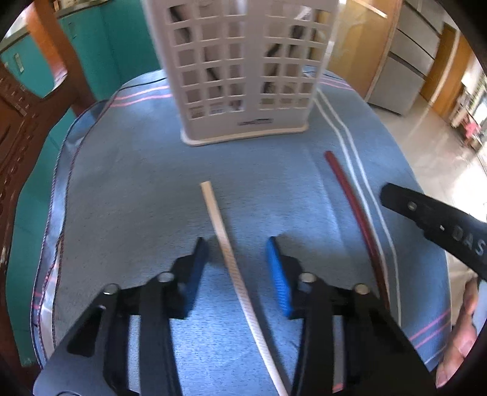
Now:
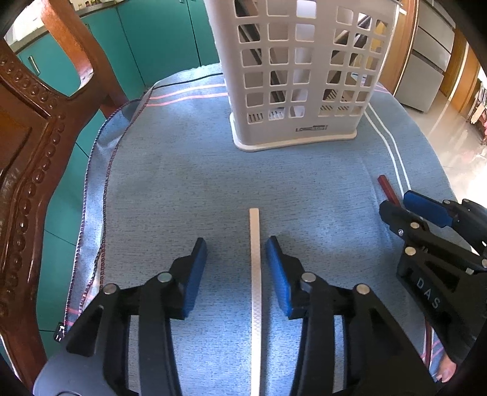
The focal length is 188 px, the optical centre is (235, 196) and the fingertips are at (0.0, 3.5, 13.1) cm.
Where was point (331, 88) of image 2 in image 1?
[269, 81]
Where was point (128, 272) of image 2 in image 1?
[81, 255]
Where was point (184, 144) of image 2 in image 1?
[139, 140]
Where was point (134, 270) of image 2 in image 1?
[86, 254]
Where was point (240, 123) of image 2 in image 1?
[183, 120]
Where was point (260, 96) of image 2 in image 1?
[199, 93]
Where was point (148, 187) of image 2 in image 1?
[104, 179]
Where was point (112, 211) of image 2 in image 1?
[73, 200]
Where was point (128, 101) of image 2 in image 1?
[97, 101]
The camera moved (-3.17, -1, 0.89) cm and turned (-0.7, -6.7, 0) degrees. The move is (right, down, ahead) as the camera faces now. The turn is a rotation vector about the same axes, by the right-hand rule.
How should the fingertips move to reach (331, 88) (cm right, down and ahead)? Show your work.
Same point in image 1: (269, 81)
Lens distortion: too large to triangulate
Estimated depth ≈ 11.3 cm
Right of the camera ≈ 7.4 cm
Down from the camera ≈ -8.3 cm
Offset = (right, down, depth) − fingertips = (7.4, -8.3, 11.3) − (0.0, 3.5, 13.1) = (7.4, -11.8, -1.8) cm
Would closing now pinch that exact spot? no
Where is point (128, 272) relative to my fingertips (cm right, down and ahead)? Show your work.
Same point in image 1: (81, 255)
Lens distortion: too large to triangulate
Estimated depth ≈ 11.5 cm
Right of the camera ≈ -8.0 cm
Down from the camera ≈ 5.7 cm
Offset = (right, down, depth) − fingertips = (-8.0, 5.7, 11.5) − (0.0, 3.5, 13.1) = (-8.0, 2.2, -1.6) cm
Would closing now pinch that exact spot? no
